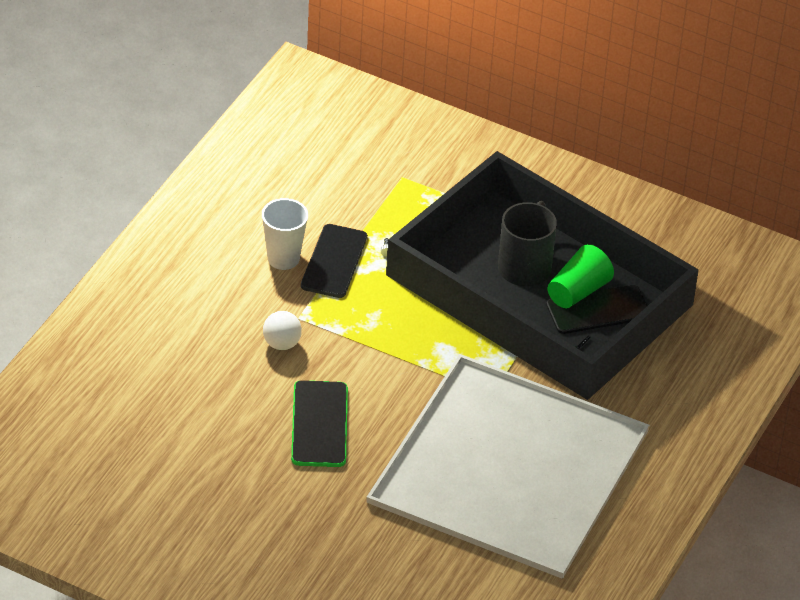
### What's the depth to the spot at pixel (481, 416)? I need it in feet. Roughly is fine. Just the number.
16

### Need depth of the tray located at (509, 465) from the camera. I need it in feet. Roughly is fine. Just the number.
16

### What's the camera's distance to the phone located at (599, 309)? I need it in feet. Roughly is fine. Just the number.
17

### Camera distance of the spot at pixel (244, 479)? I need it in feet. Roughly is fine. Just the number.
16

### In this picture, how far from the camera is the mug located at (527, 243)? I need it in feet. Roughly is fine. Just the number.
16

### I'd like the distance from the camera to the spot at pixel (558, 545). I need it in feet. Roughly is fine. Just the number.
16

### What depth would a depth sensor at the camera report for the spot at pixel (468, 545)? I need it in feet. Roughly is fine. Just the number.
16

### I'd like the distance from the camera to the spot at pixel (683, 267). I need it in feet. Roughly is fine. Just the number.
16

